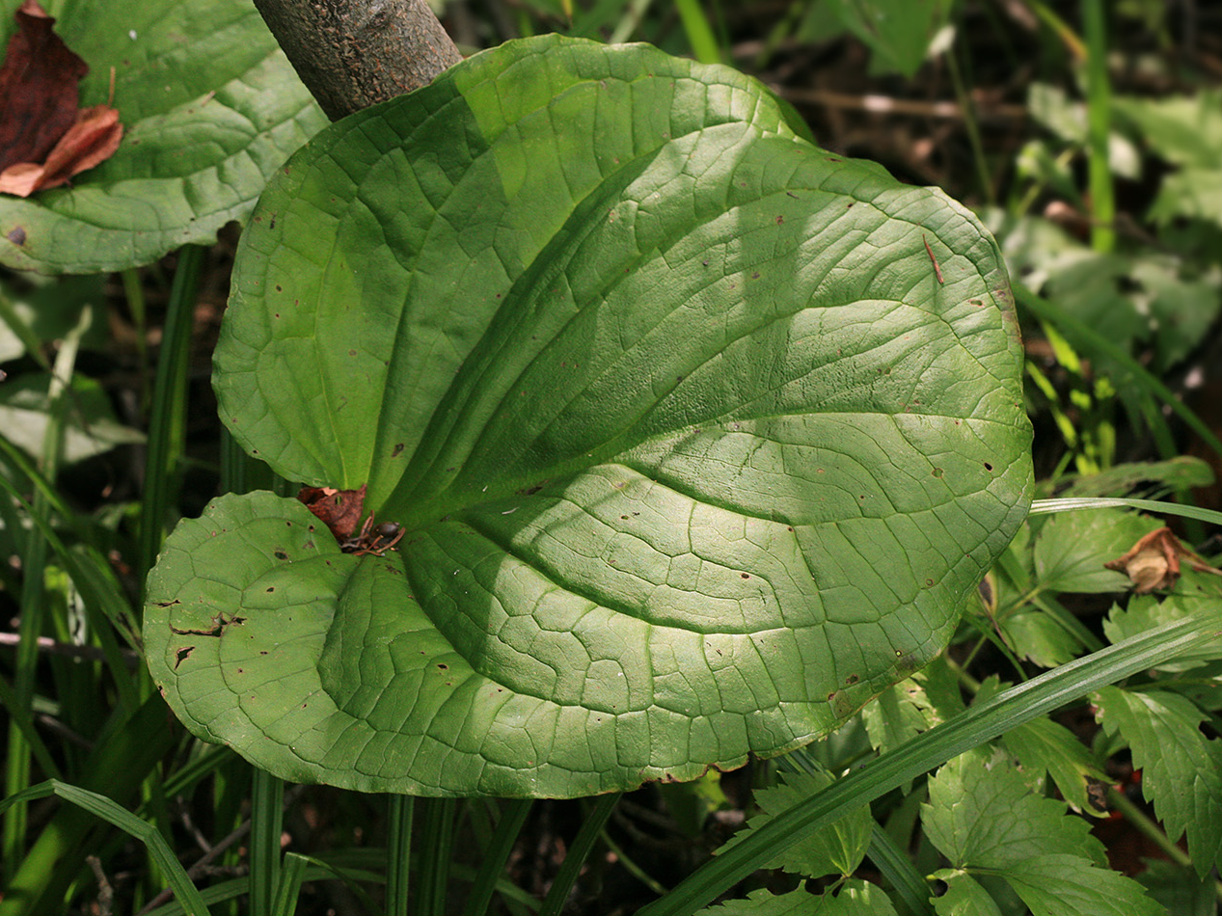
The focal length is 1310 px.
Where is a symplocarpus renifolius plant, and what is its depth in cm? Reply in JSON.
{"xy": [590, 436], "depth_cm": 42.2}
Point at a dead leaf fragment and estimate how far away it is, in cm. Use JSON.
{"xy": [16, 104], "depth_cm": 49.0}
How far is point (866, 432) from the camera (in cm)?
39.9
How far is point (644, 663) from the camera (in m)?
0.38
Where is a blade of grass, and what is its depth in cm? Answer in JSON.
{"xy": [36, 598], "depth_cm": 48.7}
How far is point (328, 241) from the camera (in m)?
0.44
